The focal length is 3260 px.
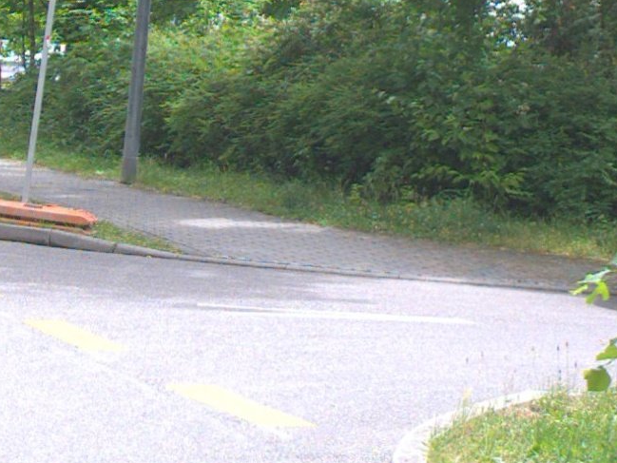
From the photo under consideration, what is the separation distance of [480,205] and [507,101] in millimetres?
1392

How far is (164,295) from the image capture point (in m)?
19.7

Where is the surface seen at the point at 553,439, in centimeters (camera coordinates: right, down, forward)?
(92, 78, 1239)

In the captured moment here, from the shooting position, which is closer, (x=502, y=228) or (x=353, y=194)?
(x=502, y=228)

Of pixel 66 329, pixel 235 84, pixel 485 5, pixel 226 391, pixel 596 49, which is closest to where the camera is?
pixel 226 391

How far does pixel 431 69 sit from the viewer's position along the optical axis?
2665 cm

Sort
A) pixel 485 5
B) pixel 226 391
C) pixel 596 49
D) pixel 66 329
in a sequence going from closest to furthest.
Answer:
1. pixel 226 391
2. pixel 66 329
3. pixel 485 5
4. pixel 596 49

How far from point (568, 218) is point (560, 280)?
3.58m

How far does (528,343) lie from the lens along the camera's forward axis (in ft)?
59.2

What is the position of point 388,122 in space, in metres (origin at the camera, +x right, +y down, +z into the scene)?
(0.66, -0.89, 26.86)

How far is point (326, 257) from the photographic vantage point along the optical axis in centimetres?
2324

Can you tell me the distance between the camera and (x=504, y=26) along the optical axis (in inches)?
1056

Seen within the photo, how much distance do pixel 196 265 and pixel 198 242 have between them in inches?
42.4

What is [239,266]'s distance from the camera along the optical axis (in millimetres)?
22372

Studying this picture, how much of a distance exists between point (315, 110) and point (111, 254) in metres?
6.35

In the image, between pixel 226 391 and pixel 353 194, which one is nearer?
pixel 226 391

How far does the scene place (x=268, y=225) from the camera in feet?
82.8

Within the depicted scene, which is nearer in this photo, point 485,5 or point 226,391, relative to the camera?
point 226,391

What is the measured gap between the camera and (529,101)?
2643cm

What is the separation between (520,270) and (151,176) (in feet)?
23.4

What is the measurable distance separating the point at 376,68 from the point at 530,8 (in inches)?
75.3

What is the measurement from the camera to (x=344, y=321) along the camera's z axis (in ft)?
61.2

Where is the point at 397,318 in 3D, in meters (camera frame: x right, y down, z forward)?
(0.52, 0.51, 19.14)
